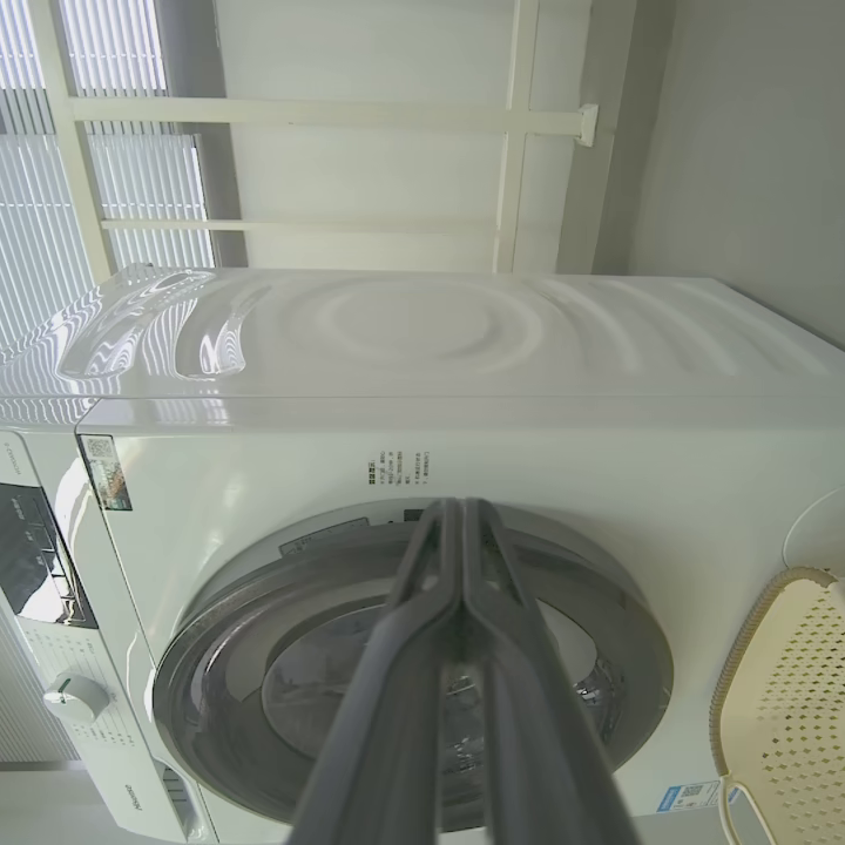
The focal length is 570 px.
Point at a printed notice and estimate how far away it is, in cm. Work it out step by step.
Pixel: (396, 467)
Edges: (367, 468), (431, 468)
Size in the image = 431 − 367 = 64 px
Actual size ≈ 4.9 cm
Depth = focal length × actual size / size in the image = 570 × 4.9 / 64 = 43.6 cm
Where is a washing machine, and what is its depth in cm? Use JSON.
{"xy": [197, 453], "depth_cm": 42.9}
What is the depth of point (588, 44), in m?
1.191
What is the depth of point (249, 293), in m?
0.686
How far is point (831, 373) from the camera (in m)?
0.551
